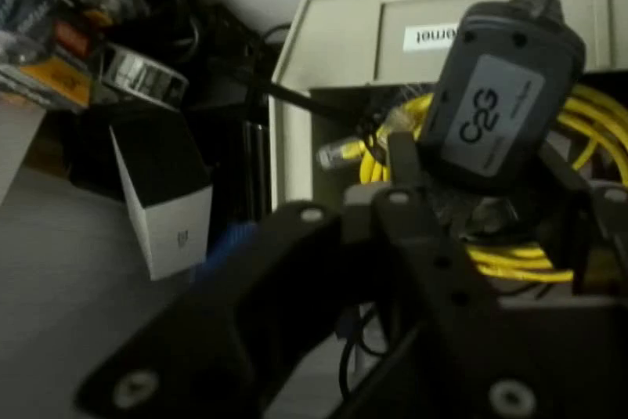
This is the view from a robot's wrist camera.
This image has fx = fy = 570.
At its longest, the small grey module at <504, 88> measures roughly 3 centimeters.
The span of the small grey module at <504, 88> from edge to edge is 2 centimeters.
